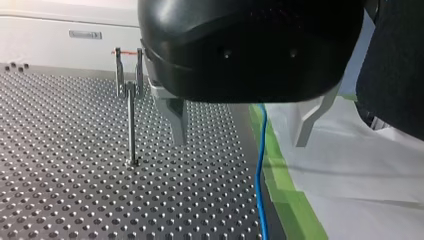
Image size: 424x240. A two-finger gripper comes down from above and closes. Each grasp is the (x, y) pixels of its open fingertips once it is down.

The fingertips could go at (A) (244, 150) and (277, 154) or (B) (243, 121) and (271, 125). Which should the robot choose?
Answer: A

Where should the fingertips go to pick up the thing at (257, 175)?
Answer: [[253, 145], [269, 148]]

